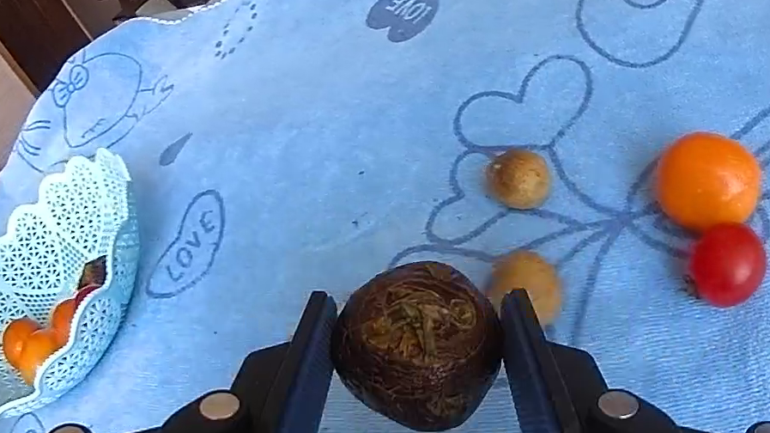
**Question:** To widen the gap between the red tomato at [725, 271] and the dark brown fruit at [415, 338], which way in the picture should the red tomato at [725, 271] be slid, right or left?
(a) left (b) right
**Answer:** b

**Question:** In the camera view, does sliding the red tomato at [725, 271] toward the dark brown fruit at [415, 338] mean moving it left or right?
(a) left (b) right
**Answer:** a

